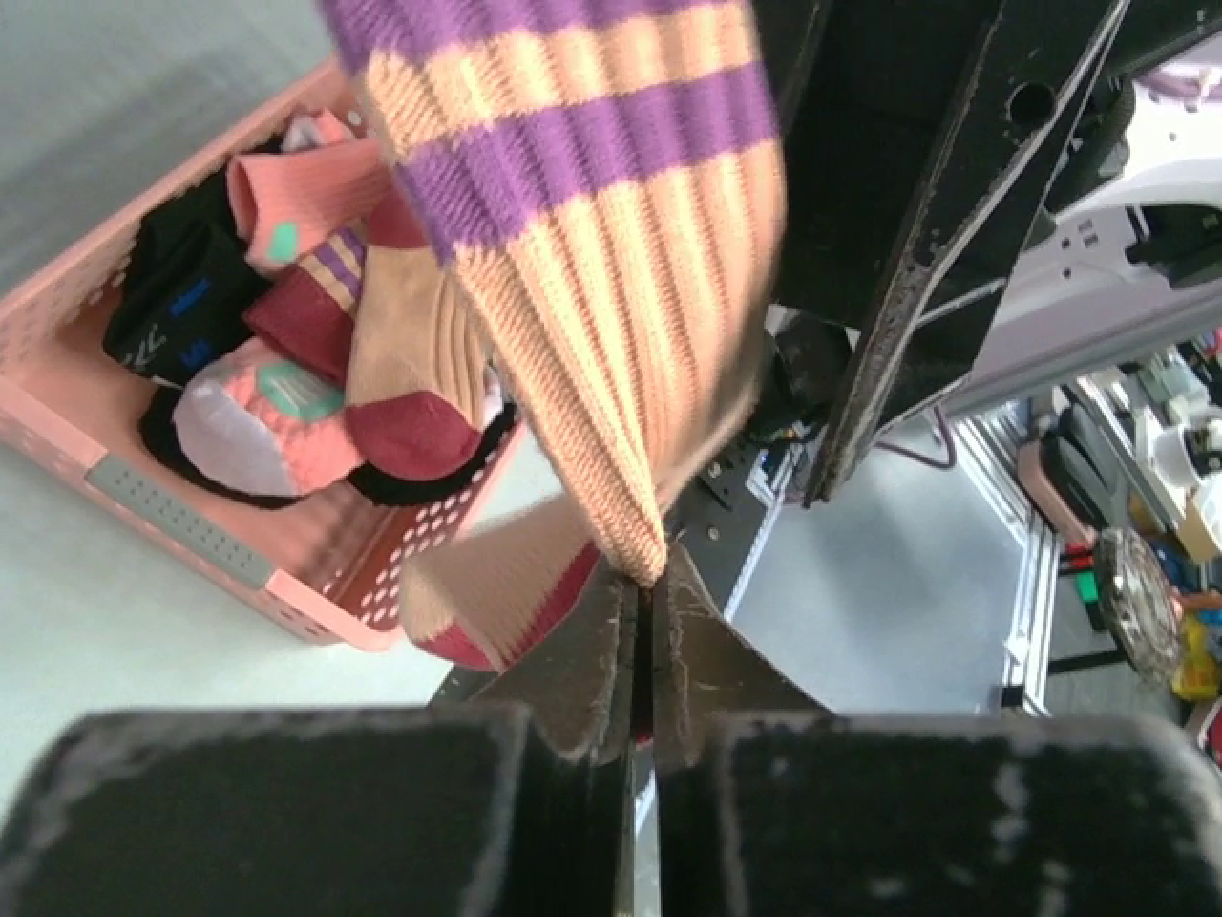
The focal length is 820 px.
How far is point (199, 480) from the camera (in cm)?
41.0
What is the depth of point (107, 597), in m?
0.381
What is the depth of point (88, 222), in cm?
42.3
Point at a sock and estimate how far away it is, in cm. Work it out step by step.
Pixel: (260, 428)
Endpoints: (192, 382), (340, 476)
Size in pixels = √((340 − 192)² + (476 − 382)²) = 175 px
True size ≈ 8.2 cm
Depth = focal length × true size / size in pixels = 820 × 8.2 / 175 = 38.4 cm
